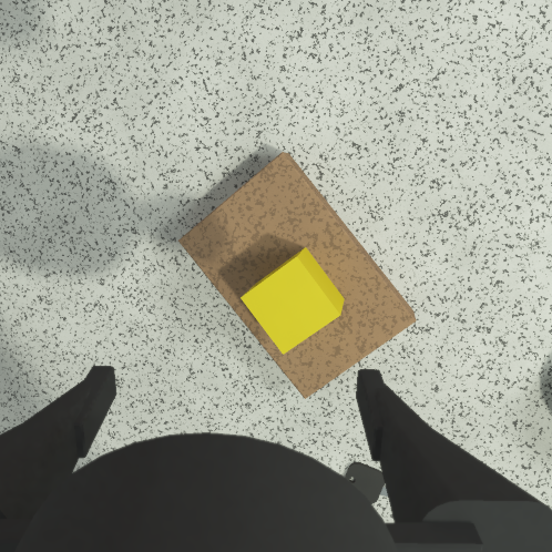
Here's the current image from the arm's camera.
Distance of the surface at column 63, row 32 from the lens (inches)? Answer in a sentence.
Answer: The camera sees the surface at column 63, row 32 at a depth of 13.3 in.
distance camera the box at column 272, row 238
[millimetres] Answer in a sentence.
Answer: The distance between the lens and the box at column 272, row 238 is 311 mm.
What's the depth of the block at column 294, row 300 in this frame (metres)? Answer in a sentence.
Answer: The z-distance from the camera to the block at column 294, row 300 is 0.277 m.
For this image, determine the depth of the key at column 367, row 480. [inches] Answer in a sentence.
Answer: Relative to the camera, the key at column 367, row 480 sits at a depth of 13.9 in.
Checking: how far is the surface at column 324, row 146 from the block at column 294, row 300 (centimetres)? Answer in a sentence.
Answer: From the surface at column 324, row 146 to the block at column 294, row 300 it is 10.1 cm.
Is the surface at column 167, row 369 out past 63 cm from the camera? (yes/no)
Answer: No.
